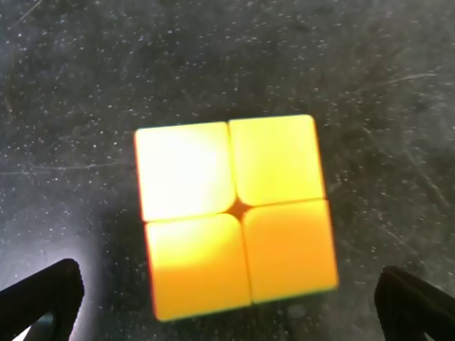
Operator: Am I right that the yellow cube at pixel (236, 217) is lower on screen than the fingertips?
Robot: No.
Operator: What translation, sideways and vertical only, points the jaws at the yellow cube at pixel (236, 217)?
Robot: Move the gripper 2 millimeters to the right and 23 millimeters up.
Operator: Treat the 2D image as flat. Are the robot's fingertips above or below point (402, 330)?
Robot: The robot's fingertips appear above point (402, 330) in the 2D image.
